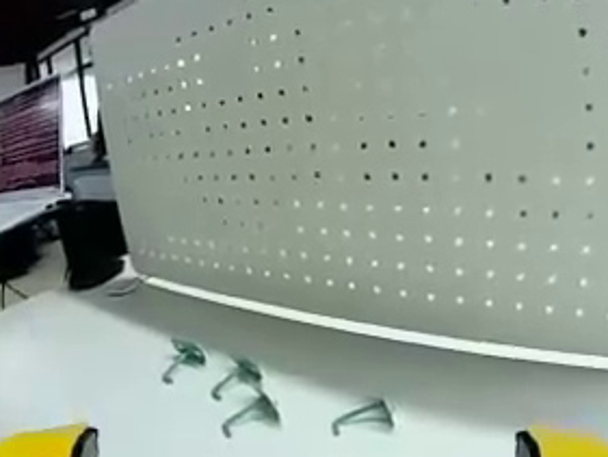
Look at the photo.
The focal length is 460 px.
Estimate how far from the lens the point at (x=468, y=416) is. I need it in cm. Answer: Around 29.4 centimeters.
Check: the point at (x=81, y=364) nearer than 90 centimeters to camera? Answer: yes
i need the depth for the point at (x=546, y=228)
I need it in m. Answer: About 0.306 meters.
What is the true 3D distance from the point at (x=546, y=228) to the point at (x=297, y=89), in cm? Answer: Close to 23.7 centimeters.
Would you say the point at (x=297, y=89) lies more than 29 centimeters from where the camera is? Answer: yes
